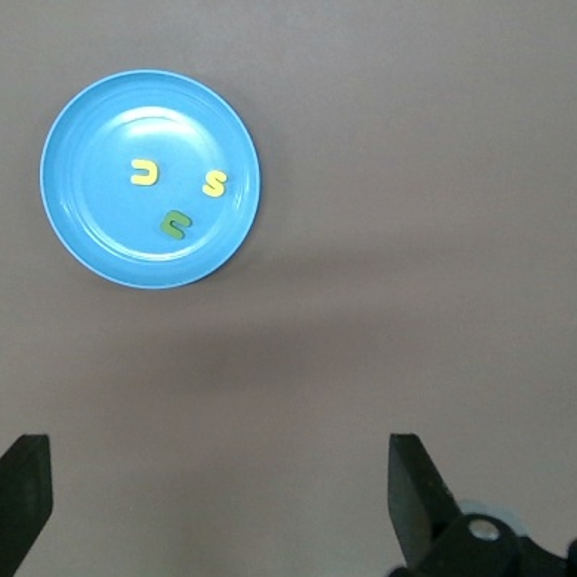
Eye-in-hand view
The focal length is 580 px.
Question: For a straight-on approach to the blue plate at (150, 170), what lateral and vertical repositioning does the gripper need first?
Answer: 8.9 cm to the left and 8.4 cm up to line up with the blue plate at (150, 170).

Question: How far ahead along the tool axis is the blue plate at (150, 170) from the TCP?
Answer: Approx. 37.2 cm.

